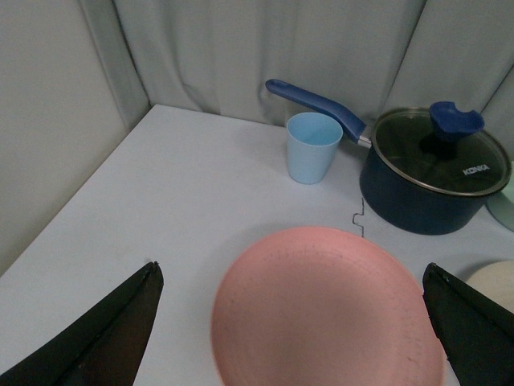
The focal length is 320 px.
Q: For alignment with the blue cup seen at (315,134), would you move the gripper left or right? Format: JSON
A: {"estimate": "right"}
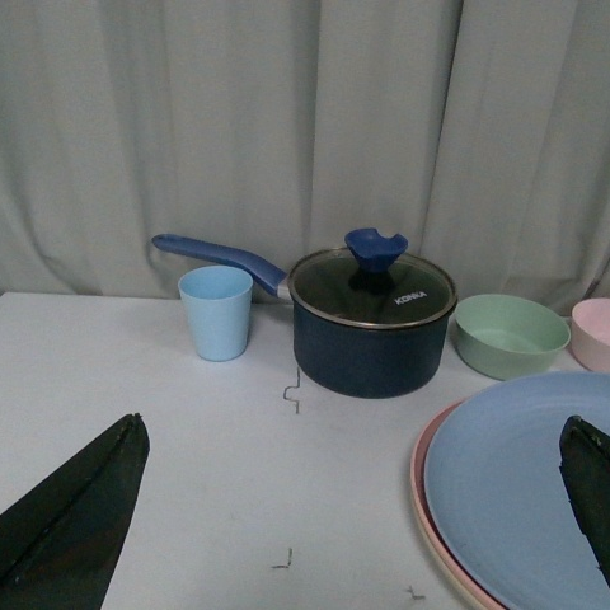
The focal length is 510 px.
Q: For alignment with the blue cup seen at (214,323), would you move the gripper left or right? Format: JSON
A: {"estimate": "left"}
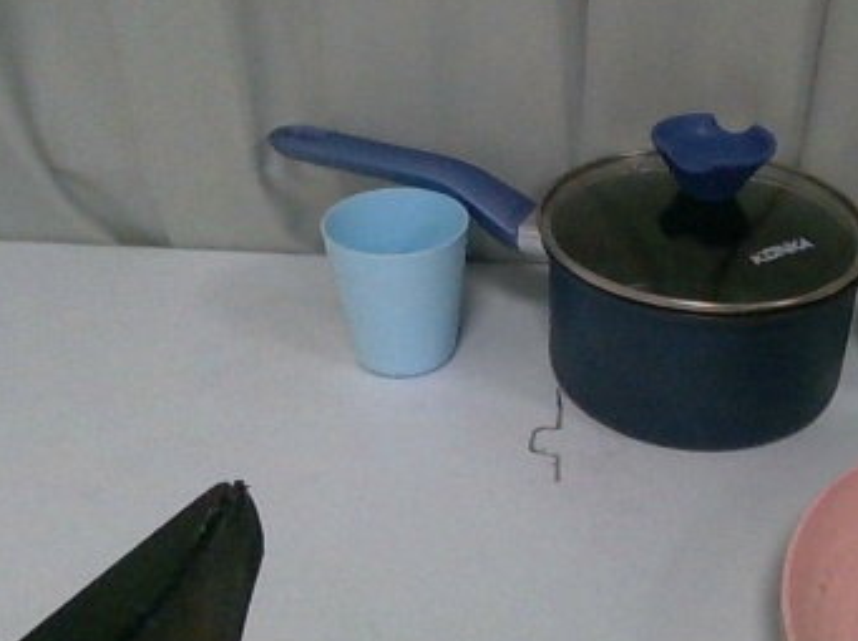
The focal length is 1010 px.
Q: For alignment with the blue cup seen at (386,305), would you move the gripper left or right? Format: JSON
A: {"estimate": "left"}
